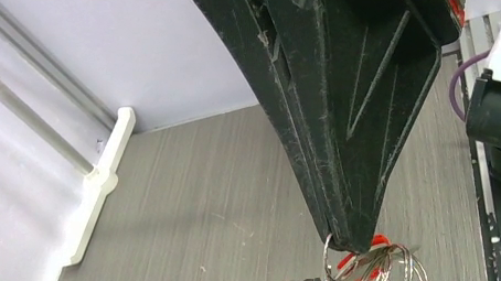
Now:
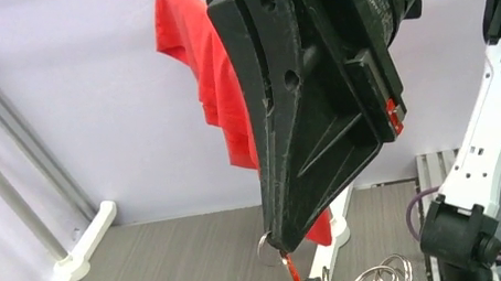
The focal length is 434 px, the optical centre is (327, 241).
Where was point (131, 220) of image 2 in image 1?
[152, 126]
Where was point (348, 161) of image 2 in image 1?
moved
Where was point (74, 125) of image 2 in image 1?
[71, 22]
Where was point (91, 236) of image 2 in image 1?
[113, 146]
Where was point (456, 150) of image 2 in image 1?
out of view
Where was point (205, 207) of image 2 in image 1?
[226, 105]
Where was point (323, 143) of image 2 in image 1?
moved
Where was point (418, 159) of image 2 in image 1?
hidden
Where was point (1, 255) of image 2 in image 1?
[28, 173]
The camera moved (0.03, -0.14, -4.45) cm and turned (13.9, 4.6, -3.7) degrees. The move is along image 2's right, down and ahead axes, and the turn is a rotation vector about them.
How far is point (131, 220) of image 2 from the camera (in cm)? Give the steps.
In image 1: (152, 126)
Lens distortion: small
Without the rotation = (152, 126) rotated by (-13.9, -4.6, 3.7) degrees = (122, 220)
Shift in x = 122 - 131 = -9 px, too small to triangulate
Depth by eye: about 98.7 cm
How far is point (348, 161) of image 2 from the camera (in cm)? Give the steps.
In image 1: it moved, so can't triangulate
Depth by eye: about 23.4 cm
